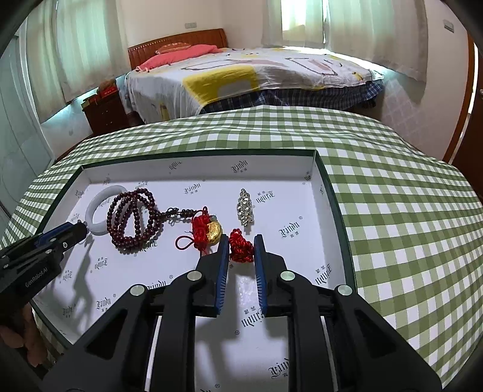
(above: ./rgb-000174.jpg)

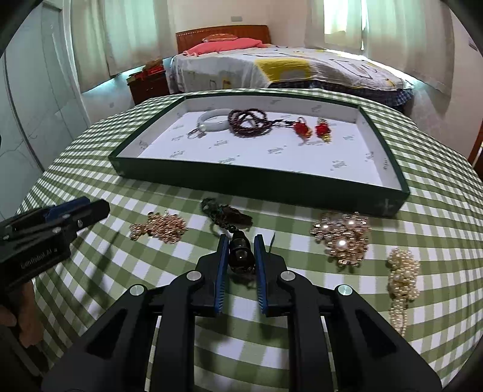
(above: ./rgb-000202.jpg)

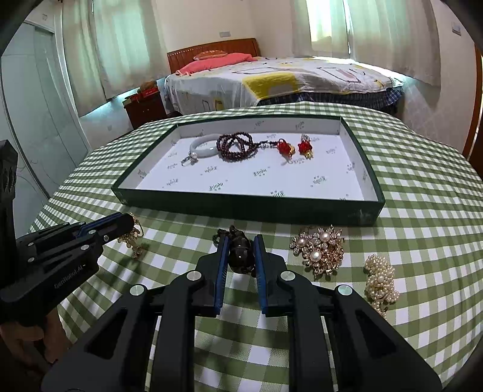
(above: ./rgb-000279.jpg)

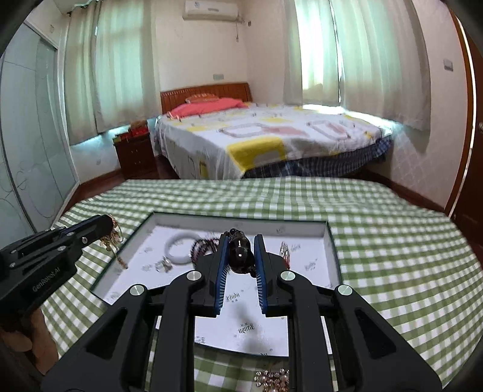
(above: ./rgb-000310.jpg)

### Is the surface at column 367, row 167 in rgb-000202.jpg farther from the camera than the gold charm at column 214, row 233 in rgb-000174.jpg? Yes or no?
yes

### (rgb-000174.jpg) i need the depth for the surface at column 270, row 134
approximately 9.9 inches

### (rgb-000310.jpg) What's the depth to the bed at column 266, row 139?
approximately 25.0 inches

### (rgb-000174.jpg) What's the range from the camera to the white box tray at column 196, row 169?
approximately 7.7 inches

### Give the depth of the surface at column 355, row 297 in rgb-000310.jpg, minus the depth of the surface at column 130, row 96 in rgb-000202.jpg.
-71.8 inches

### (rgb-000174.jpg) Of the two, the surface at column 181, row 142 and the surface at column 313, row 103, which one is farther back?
the surface at column 313, row 103

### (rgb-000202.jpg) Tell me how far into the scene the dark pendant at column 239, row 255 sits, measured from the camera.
approximately 4.4 inches

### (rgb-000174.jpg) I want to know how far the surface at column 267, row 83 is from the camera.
approximately 19.4 inches

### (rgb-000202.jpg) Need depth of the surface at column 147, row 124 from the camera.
approximately 9.9 inches

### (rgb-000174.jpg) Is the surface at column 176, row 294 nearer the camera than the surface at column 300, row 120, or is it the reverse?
the surface at column 176, row 294

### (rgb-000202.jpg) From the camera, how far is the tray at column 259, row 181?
approximately 5.9 inches

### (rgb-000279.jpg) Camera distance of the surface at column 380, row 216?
approximately 6.3 inches

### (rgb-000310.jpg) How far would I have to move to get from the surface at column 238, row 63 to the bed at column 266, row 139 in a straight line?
approximately 102.2 inches

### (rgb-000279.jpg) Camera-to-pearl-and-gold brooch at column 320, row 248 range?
approximately 5.5 inches

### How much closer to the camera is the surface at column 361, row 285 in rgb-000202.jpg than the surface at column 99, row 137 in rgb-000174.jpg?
13.4 inches

